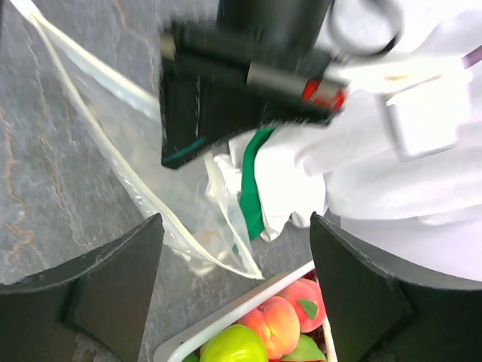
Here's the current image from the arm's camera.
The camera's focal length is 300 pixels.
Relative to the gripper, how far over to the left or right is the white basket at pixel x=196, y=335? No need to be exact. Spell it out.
Two inches left
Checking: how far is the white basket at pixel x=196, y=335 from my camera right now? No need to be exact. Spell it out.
Thirteen inches
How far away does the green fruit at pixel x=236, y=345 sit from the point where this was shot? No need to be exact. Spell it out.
Twelve inches
